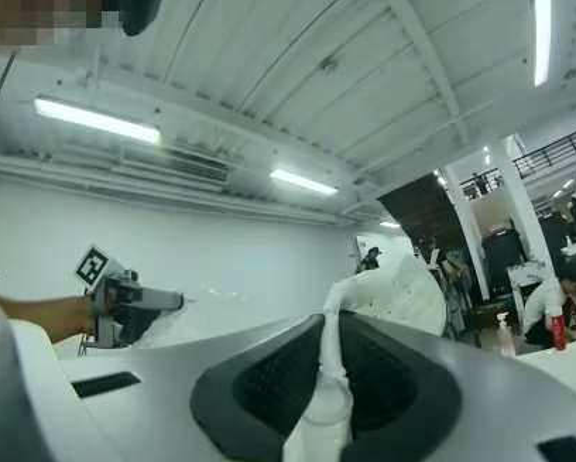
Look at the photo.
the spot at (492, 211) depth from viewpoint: 3.10 metres
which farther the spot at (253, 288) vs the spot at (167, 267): the spot at (253, 288)
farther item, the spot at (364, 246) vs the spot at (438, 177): the spot at (364, 246)
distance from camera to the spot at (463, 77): 1.39 metres
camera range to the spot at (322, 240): 4.52 metres
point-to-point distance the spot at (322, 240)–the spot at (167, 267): 2.94 metres
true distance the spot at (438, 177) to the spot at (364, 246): 2.58 metres
